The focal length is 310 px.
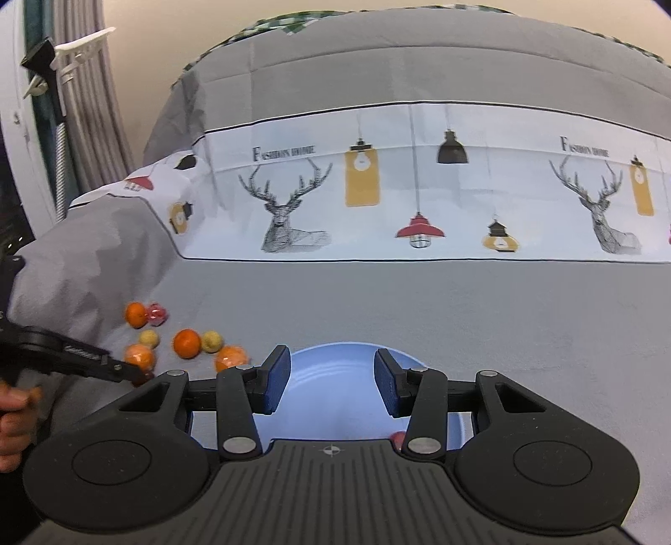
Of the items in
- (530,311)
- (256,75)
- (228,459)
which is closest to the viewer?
(228,459)

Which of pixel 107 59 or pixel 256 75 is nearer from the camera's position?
pixel 256 75

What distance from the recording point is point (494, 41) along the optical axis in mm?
425

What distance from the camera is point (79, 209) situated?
0.41m

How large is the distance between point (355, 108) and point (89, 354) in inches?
22.27

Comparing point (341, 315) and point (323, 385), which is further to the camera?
point (341, 315)

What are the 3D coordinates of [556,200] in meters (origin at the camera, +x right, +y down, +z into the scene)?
(0.408, -0.145, 0.455)

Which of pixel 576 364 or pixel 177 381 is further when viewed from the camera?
pixel 576 364

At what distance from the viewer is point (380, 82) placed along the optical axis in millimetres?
507

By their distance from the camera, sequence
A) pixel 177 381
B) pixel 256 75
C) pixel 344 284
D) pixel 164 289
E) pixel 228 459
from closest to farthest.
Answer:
pixel 228 459
pixel 177 381
pixel 344 284
pixel 164 289
pixel 256 75

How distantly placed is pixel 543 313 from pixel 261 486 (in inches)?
15.57

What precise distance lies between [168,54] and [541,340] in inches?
44.65

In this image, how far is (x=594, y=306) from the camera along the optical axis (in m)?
0.31

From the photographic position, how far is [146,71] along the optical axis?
72.3 cm

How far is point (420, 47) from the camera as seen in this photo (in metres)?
0.47

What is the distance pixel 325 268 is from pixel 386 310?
13.4cm

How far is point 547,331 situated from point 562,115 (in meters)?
0.45

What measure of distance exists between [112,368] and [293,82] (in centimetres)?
58.3

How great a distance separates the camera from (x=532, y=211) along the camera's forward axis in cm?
46.6

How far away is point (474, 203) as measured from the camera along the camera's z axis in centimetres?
49.5

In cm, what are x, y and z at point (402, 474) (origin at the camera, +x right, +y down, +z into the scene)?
(1.2, 3.4, 4.6)

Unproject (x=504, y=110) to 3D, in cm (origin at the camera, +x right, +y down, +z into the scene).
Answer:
(32.0, -31.5, 46.1)

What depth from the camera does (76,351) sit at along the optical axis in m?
0.19
